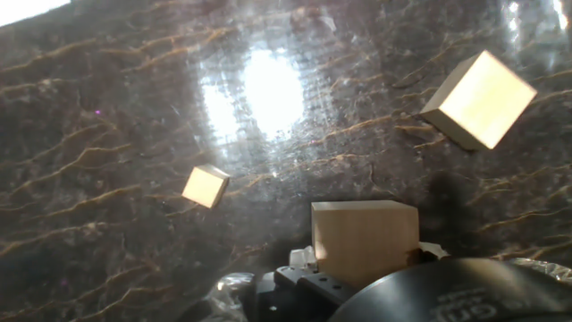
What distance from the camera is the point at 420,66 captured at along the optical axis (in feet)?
1.31

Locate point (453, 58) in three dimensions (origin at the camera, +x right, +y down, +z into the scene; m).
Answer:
(0.158, -0.103, 0.398)

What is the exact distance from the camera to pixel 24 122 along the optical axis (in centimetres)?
40.0

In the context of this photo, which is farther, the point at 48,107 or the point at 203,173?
the point at 48,107

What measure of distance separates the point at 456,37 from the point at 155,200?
0.34 m

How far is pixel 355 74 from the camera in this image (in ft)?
1.31

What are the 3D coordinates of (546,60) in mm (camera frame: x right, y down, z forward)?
(250, -101, 399)

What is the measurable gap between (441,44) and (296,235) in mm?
237

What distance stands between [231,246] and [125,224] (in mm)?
109

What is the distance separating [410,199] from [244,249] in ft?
0.57

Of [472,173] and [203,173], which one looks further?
[472,173]

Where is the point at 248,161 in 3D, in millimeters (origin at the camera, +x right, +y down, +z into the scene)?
(-44, -2, 404)

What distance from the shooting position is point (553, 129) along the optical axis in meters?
0.40

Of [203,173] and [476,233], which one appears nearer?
[203,173]

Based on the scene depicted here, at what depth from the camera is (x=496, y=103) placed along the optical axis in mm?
343

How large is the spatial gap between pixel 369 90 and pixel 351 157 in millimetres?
68

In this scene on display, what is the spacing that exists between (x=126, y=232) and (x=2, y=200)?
0.13 meters

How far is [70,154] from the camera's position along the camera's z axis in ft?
1.32

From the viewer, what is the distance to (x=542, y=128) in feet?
1.32

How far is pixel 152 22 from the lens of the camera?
1.290ft

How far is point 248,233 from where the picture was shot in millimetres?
408
